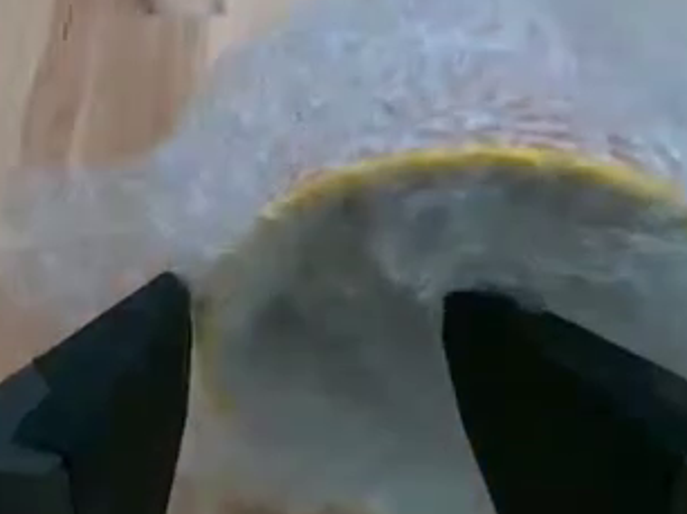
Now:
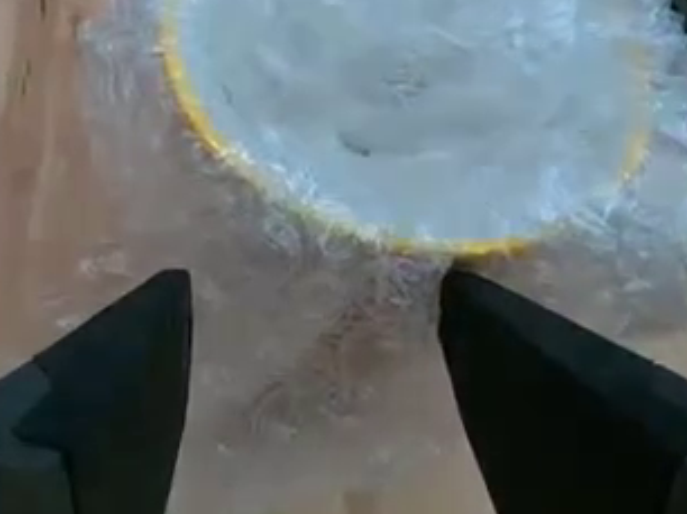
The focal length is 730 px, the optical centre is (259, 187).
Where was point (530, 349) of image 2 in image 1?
on the gripper
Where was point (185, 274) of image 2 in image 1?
on the gripper
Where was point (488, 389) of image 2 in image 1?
on the gripper
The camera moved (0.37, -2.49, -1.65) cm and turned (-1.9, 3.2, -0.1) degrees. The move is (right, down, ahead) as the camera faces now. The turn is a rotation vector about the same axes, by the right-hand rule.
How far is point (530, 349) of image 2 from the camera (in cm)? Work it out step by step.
Same point in image 1: it moves with the camera, so can't triangulate
Depth ≈ 8.0 cm
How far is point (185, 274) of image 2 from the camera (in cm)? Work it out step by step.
Same point in image 1: it moves with the camera, so can't triangulate
Depth ≈ 10.5 cm
